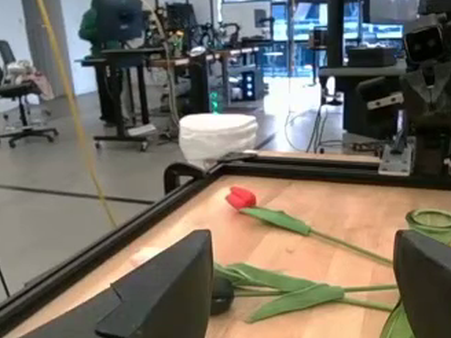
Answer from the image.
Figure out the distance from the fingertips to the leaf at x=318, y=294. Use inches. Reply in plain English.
Distance is 13 inches.

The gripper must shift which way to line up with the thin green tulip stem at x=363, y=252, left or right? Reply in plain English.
Right!

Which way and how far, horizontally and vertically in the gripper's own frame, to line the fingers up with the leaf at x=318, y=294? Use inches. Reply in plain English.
The alignment correction needed for the leaf at x=318, y=294 in the gripper's own frame is 2 inches to the right and 8 inches down.

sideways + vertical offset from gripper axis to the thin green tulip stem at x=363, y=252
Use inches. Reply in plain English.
It's 4 inches to the right and 8 inches down.

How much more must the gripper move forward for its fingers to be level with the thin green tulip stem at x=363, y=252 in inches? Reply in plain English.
About 14 inches.

